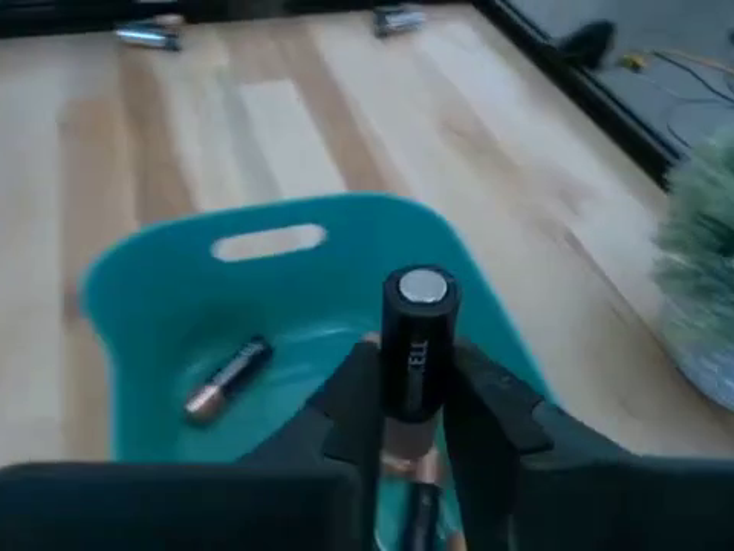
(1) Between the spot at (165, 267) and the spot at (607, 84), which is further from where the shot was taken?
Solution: The spot at (607, 84).
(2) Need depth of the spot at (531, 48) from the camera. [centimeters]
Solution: 46.7 centimetres.
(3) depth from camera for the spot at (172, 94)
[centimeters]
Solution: 37.5 centimetres.
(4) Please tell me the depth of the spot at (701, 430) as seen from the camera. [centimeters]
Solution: 25.2 centimetres.
